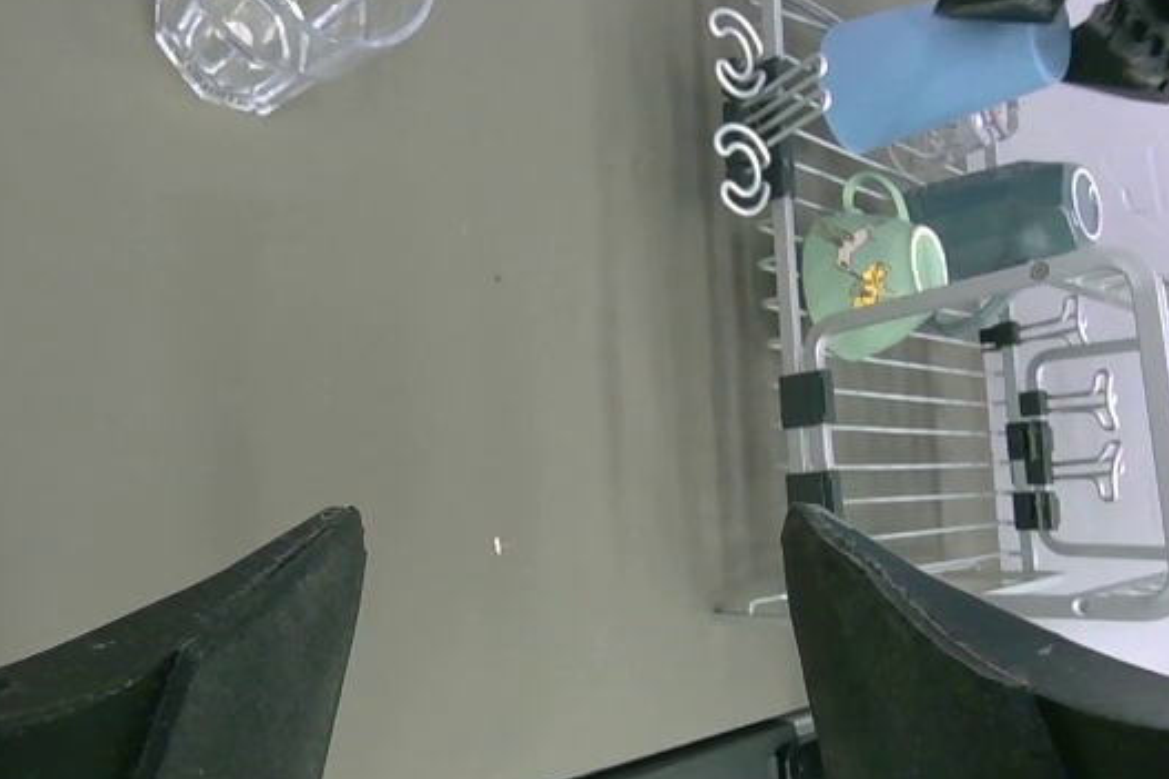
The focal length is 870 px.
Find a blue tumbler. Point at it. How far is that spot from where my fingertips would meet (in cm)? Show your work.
Where the fingertips would meet: at (571, 526), depth ≈ 14.9 cm
Blue tumbler: at (912, 69), depth ≈ 52.1 cm
Forward = object depth - fingertip depth = 52.1 - 14.9 = 37.2 cm
Right of the fingertips ≈ 20.9 cm
Down from the fingertips ≈ -22.7 cm
Total distance = √(forward² + right² + down²) = √(37.2² + 20.9² + (-22.7)²) = 48.3 cm
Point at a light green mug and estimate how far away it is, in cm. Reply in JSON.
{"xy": [861, 258], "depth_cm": 51.4}
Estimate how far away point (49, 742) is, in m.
0.062
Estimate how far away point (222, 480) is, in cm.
33.5
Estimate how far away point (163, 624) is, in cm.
9.3
